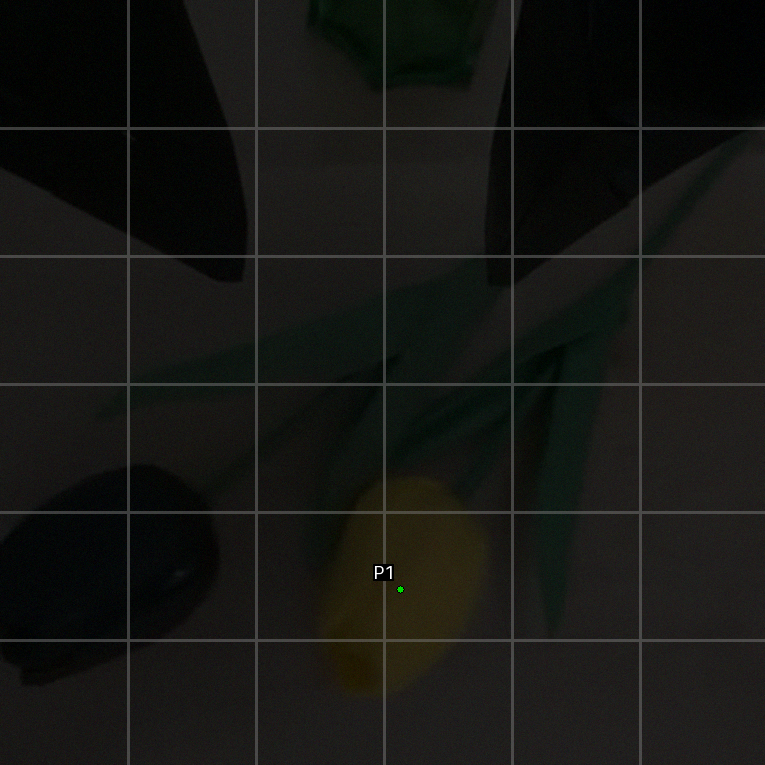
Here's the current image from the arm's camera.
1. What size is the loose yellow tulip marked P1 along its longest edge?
Best guess, 4.7 cm.
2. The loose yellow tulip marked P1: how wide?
Something like 3.1 cm.
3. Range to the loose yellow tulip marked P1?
Somewhere near 13.6 cm.
